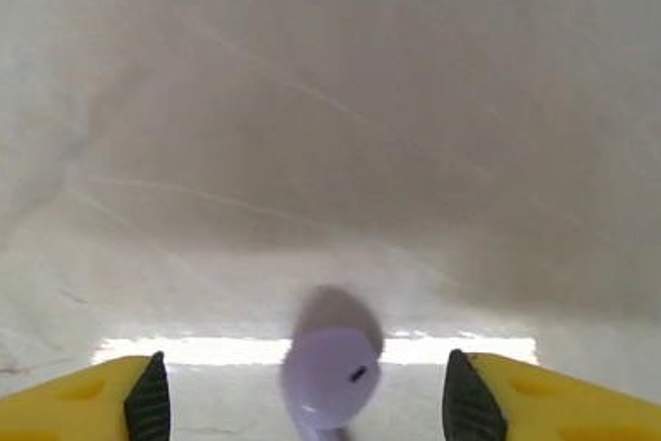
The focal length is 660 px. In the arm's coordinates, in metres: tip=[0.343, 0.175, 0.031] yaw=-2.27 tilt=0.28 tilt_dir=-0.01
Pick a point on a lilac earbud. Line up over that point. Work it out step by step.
Lilac earbud: at (329, 373)
Spot straight below the gripper: (322, 328)
Gap right in the picture ≈ 0.002 m
Gap up in the picture ≈ -0.006 m
Picture right, in the arm's axes = (cos(yaw), sin(yaw)) = (cos(-2.27), sin(-2.27)) = (-0.644, -0.765)
Picture up, in the arm's axes = (-sin(yaw), cos(yaw)) = (0.765, -0.644)
Move = gap right × picture right + gap up × picture up = 0.002 × (-0.644, -0.765) + (-0.006) × (0.765, -0.644) = (-0.006, 0.002) m
Target = tip + move = (0.343, 0.175) + (-0.006, 0.002) = (0.337, 0.177) m
Length of the move = √((-0.006)² + 0.002²) = 0.006 m
Lined up already (within 0.02 m)? 0.006 < 0.02, so yes
